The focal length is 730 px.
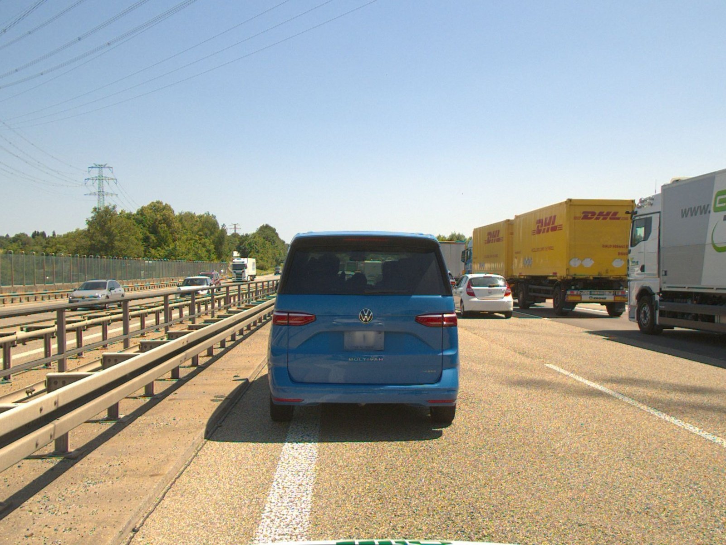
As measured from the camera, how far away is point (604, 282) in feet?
91.4

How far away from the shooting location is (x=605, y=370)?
11.7 meters

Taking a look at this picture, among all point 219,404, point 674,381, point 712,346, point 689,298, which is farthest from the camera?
point 689,298

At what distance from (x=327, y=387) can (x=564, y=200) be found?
2163cm

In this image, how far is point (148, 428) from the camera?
6.74 m

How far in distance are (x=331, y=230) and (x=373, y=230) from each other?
1.40 ft

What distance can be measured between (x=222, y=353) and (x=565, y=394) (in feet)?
19.5

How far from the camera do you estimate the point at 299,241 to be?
686cm

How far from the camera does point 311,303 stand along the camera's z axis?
6.80 m

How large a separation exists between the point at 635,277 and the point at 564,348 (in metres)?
6.28

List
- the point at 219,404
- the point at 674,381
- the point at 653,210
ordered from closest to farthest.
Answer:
the point at 219,404, the point at 674,381, the point at 653,210

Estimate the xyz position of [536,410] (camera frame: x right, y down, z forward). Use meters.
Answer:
(1.93, 1.46, 8.18)

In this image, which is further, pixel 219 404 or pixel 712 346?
pixel 712 346

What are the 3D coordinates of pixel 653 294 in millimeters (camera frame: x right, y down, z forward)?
(7469, 550, 18910)

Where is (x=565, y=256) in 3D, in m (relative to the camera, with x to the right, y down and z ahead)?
(7.27, -0.56, 26.46)

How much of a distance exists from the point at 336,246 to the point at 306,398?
4.51ft

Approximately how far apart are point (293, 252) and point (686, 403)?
17.2ft

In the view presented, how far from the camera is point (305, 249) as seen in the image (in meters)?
6.88

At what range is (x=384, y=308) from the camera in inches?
267

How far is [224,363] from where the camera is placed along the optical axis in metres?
11.3

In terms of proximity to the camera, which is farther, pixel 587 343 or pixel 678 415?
pixel 587 343

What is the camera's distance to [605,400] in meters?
8.86

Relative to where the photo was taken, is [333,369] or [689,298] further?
[689,298]
